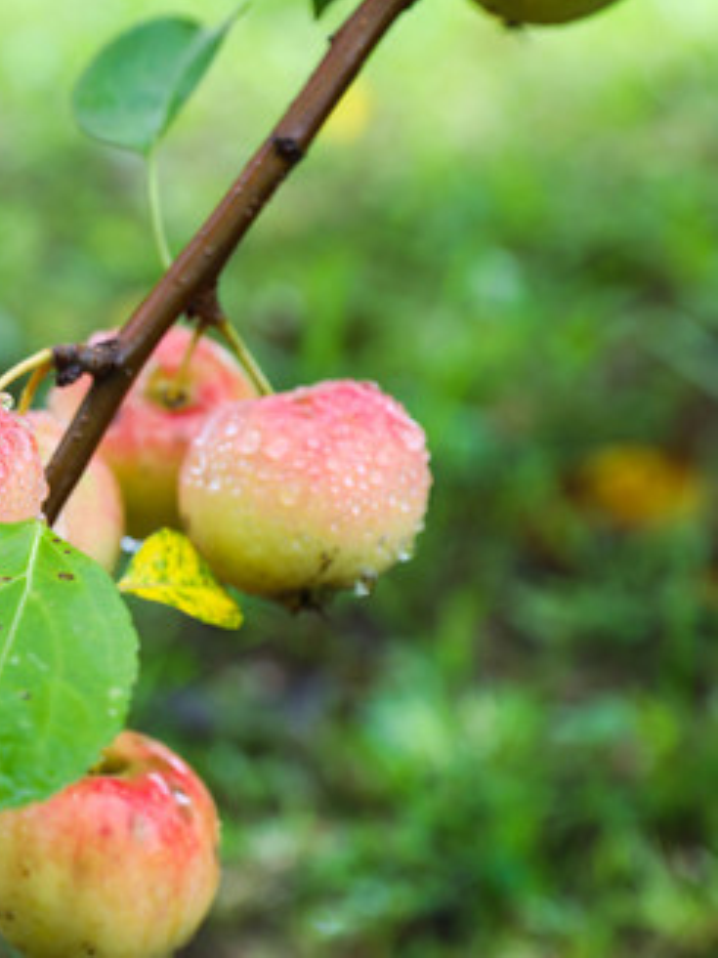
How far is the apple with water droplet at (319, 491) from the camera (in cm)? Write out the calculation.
Edge pixels: (177, 491), (430, 491)
Real size: about 4.6 cm
Apparent size = 430 - 177 = 253 px
Focal length: about 3540 px
Depth = focal length * real size / apparent size = 3540 * 4.6 / 253 = 64.4 cm
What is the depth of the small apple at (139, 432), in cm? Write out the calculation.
Edge pixels: (96, 459), (241, 368)
Real size: about 3.3 cm
Apparent size = sqrt((241 - 96)^2 + (459 - 368)^2) = 171 px
Depth = focal length * real size / apparent size = 3540 * 3.3 / 171 = 68.3 cm
